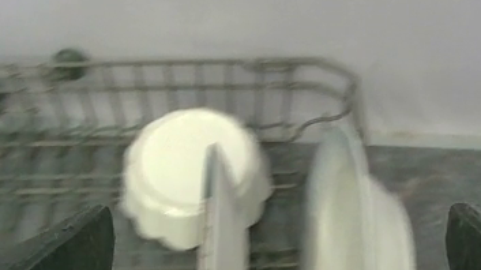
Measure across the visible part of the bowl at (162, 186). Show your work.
True size ~ 13.7 cm
Opposite edges: (121, 204), (260, 149)
Apparent size = sqrt((260 - 121)**2 + (204 - 149)**2) = 149 px
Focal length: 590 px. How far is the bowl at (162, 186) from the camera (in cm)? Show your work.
Distance = focal length * true size / apparent size = 590 * 13.7 / 149 = 54.2 cm
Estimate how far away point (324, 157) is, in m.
0.465
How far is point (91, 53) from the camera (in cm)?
57.4
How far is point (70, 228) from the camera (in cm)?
12.2
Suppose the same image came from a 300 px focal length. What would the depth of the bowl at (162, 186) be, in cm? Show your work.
Distance = focal length * true size / apparent size = 300 * 13.7 / 149 = 27.6 cm
